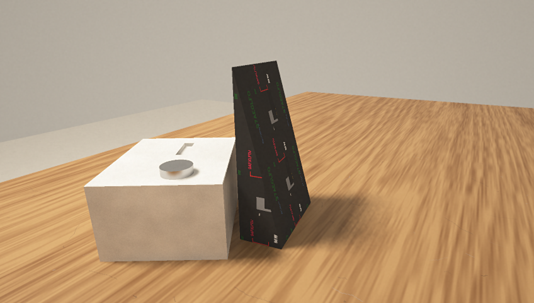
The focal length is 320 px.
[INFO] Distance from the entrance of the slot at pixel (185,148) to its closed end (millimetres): 4 millimeters
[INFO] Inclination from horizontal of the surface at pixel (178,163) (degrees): 0°
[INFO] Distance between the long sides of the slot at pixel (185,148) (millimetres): 11 millimeters
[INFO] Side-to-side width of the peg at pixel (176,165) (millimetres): 27 millimeters
